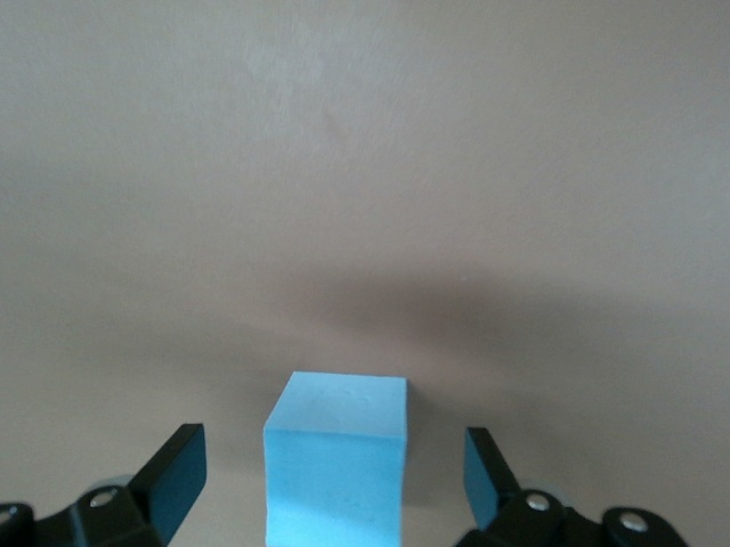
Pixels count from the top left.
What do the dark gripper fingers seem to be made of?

They look like black plastic with blue pads on the inner faces.

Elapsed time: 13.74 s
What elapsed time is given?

The elapsed time given is 13.74 s.

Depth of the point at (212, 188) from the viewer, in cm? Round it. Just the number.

23

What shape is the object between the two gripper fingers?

A box shape, like a cube

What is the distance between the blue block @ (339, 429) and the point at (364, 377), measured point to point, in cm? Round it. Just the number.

6

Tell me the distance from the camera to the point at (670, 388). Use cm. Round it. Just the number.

23

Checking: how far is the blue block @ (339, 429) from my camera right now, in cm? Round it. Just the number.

18

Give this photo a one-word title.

Gripper

